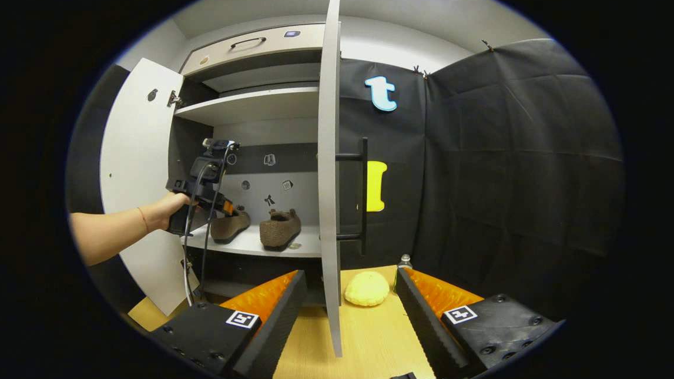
[request] Quick one: depth of the point at (243, 133)? Use cm. Digits only.
[reply] 67.2
[request] Quick one: depth of the point at (375, 149)? Use cm. Digits only.
[reply] 107.3
[request] Quick one: depth of the point at (287, 157)? Use cm. Digits only.
[reply] 70.0
[request] Quick one: depth of the point at (489, 103)? Use cm. Digits only.
[reply] 57.4
[request] Quick one: depth of the point at (497, 110)? Use cm. Digits only.
[reply] 54.3
[request] Quick one: depth of the point at (284, 79)? Use cm. Digits only.
[reply] 58.4
[request] Is the point at (203, 160) less than 16 centimeters from the camera? Reply YES or NO.
[reply] NO
